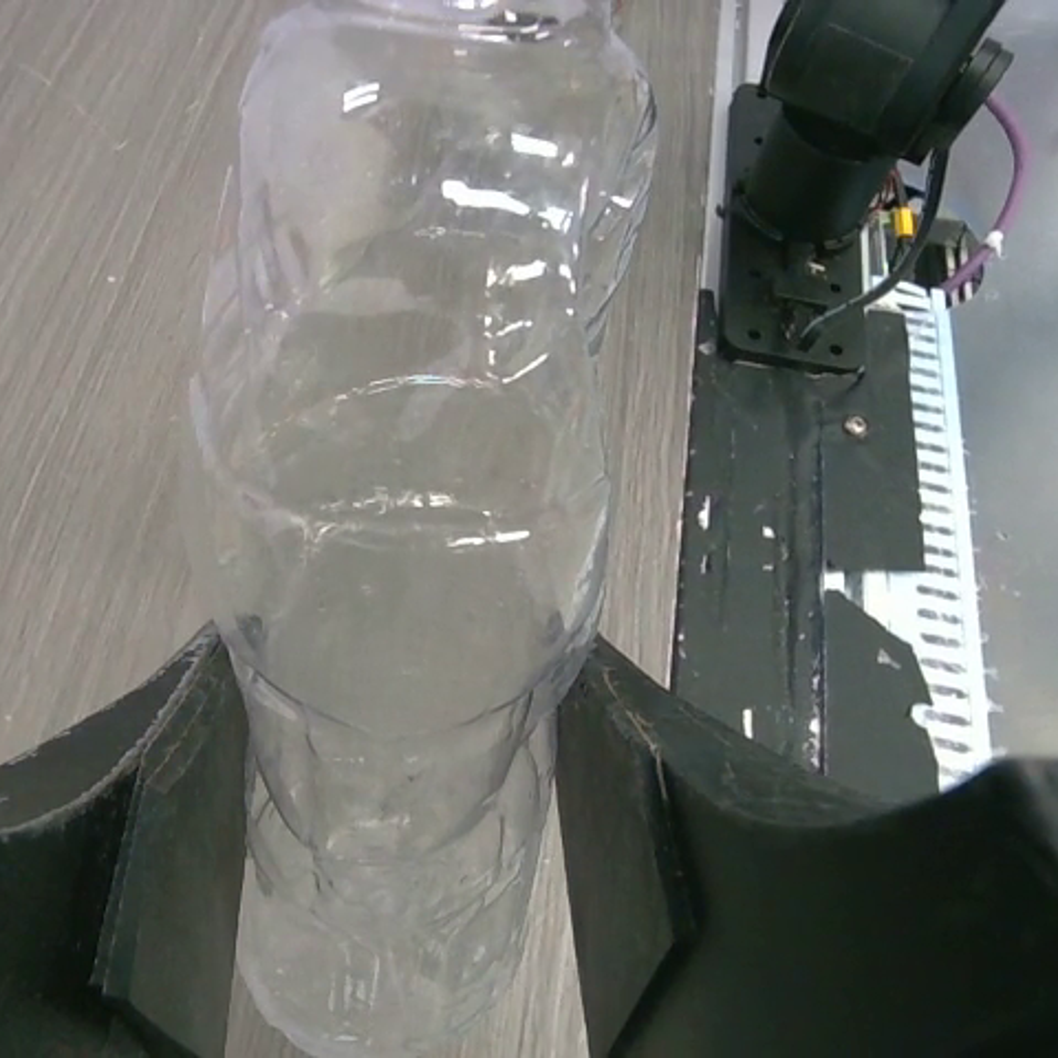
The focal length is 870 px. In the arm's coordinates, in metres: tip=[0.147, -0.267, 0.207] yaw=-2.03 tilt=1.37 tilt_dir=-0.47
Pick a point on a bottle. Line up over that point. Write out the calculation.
Bottle: at (358, 457)
Spot straight below the gripper: (405, 639)
Offset right in the picture ≈ -0.005 m
Offset up in the picture ≈ 0.002 m
Picture right, in the arm's axes = (cos(yaw), sin(yaw)) = (cos(-2.03), sin(-2.03)) = (-0.443, -0.896)
Picture up, in the arm's axes = (-sin(yaw), cos(yaw)) = (0.896, -0.443)
Move = offset right × picture right + offset up × picture up = -0.005 × (-0.443, -0.896) + 0.002 × (0.896, -0.443) = (0.004, 0.004) m
Goal = tip + move = (0.147, -0.267) + (0.004, 0.004) = (0.151, -0.263) m
Distance to move = √(0.004² + 0.004²) = 0.006 m
Already lined up (within 0.02 m)? 0.006 < 0.02, so yes
